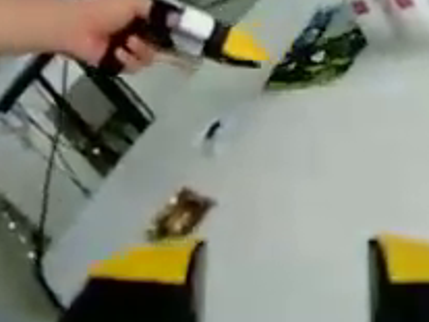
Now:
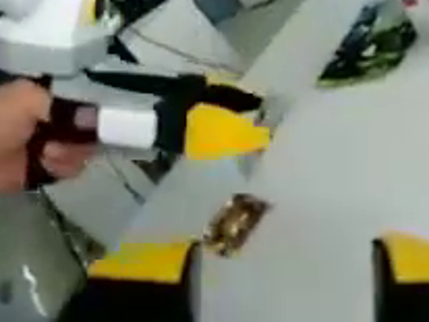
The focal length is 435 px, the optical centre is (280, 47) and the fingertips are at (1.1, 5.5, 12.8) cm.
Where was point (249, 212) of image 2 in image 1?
[192, 210]
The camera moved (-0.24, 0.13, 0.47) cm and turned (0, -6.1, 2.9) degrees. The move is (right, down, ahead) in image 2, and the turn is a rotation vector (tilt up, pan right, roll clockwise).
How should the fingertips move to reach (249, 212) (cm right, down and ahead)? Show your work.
Same point in image 1: (192, 210)
Lens distortion: too large to triangulate
Depth by eye ≈ 35.3 cm
Right of the camera ≈ -2.6 cm
Down from the camera ≈ 14.1 cm
From the fingertips = (right, down, depth) - fingertips = (-2.6, 14.1, 35.3) - (1.1, 5.5, 12.8) = (-3.7, 8.6, 22.5) cm
Would closing now pinch that exact spot? no
